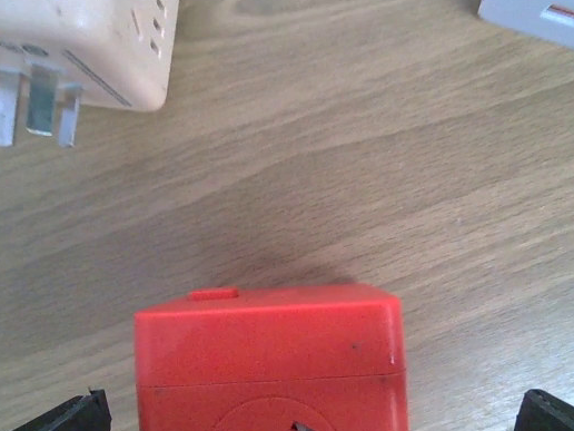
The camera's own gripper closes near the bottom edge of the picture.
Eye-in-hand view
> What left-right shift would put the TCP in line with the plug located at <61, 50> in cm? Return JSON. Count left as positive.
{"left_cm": 5.8}
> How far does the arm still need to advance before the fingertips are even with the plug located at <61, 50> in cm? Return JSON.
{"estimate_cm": 4.2}
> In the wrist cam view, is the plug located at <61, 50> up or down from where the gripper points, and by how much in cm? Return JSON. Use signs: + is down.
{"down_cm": -7.3}
